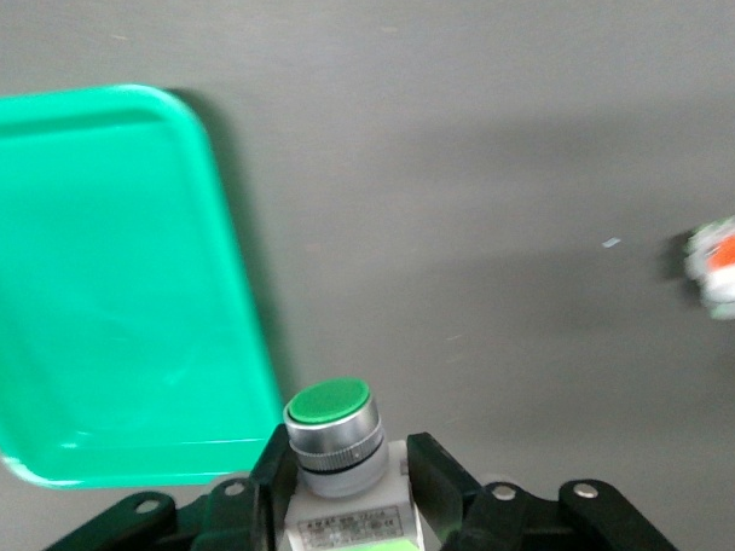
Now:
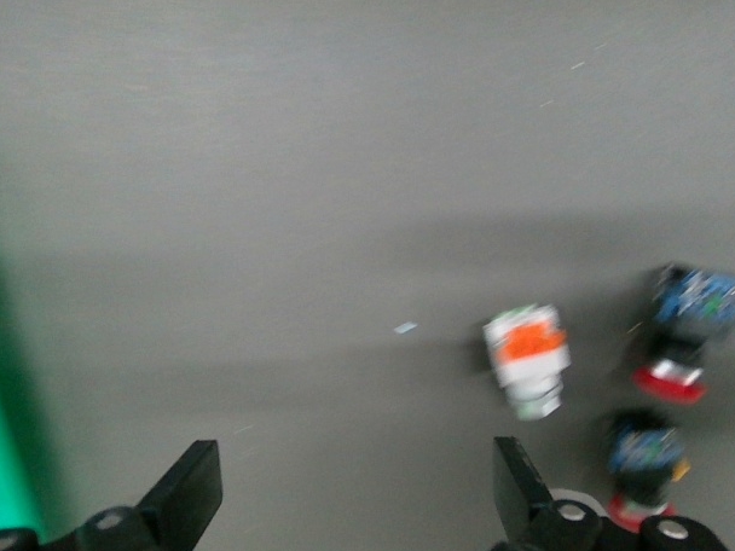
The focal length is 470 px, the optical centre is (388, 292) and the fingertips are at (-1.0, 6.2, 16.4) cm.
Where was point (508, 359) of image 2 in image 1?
[715, 266]
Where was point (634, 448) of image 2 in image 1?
out of view
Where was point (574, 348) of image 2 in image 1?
out of view
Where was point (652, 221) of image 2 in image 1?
out of view
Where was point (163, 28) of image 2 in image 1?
out of view
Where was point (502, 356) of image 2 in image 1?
[709, 264]
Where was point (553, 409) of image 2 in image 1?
out of view
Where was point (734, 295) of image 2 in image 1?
out of view
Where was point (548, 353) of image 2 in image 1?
out of view
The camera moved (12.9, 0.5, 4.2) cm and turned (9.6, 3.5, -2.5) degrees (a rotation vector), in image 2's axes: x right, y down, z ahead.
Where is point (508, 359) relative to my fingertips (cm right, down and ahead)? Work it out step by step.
Match in image 1: (715, 266)
Lens distortion: small
Corrected for the turn = (715, 266) rotated by (-9.6, -3.5, 2.5) degrees = (675, 358)
Shift in x = 675 - 508 = 167 px
Pixels from centre = 675 - 388 = 287 px
Depth = (focal length × move right - pixels from centre × move ahead) / shift = (470 × 12.9 - 287 × 4.2) / 167 = (6063 - 1205.4) / 167 = 4857.6 / 167 = 29.1 cm
Right of the camera = (x - centre x) × depth / focal length = (508 - 388) × 29.1 / 470 = 7.4 cm
Down from the camera = (y - centre y) × depth / focal length = (359 - 292) × 29.1 / 470 = 4.1 cm
From the fingertips = (right, down, depth) - fingertips = (7.4, 4.1, 29.1) - (-1.0, 6.2, 16.4) = (8.4, -2.1, 12.7) cm
Between the fingers? no
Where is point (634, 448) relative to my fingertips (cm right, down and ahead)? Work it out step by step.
Match in image 1: out of view, so can't triangulate
Depth by eye ≈ 29.8 cm
Right of the camera ≈ 15.8 cm
Down from the camera ≈ 10.0 cm
From the fingertips = (right, down, depth) - fingertips = (15.8, 10.0, 29.8) - (-1.0, 6.2, 16.4) = (16.8, 3.8, 13.4) cm
Between the fingers? no
